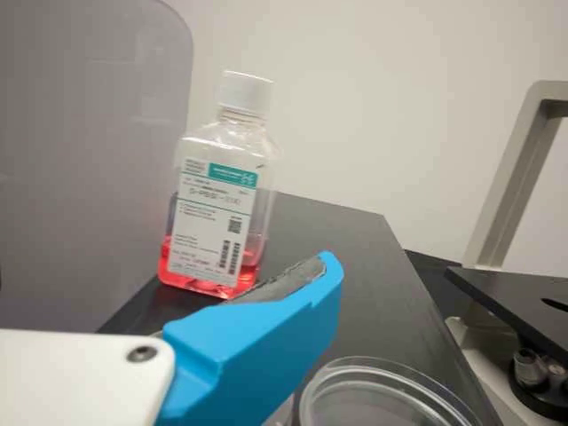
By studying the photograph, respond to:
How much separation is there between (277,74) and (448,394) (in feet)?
3.102

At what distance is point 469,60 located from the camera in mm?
965

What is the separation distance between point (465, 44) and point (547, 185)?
417mm

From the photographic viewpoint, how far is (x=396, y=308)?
13.79 inches

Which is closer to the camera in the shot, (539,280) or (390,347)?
(390,347)

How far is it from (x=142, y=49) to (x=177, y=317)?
194 mm

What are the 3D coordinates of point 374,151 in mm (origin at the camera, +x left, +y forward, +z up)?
(-241, 1043, 164)

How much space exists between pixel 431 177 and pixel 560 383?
75.7 centimetres

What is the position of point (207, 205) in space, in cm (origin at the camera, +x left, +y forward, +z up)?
(5.7, 28.2, 0.5)

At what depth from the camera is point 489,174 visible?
1.031 metres

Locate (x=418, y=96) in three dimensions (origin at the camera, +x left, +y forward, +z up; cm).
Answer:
(-34.3, 99.7, 29.7)

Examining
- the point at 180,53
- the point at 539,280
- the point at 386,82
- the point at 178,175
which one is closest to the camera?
the point at 178,175

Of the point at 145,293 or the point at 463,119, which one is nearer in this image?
the point at 145,293

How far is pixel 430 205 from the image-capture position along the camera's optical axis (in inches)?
41.97

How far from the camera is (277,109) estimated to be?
3.472ft

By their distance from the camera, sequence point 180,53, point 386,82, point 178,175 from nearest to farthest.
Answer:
point 178,175 → point 180,53 → point 386,82

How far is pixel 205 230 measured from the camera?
0.287 m

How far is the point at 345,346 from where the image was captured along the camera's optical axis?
0.277m

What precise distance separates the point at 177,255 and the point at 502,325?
1.179 ft

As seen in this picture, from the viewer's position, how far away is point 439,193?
3.460 feet

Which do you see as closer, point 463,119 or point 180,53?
point 180,53

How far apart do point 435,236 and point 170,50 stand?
94.7 cm

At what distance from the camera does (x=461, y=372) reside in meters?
0.275
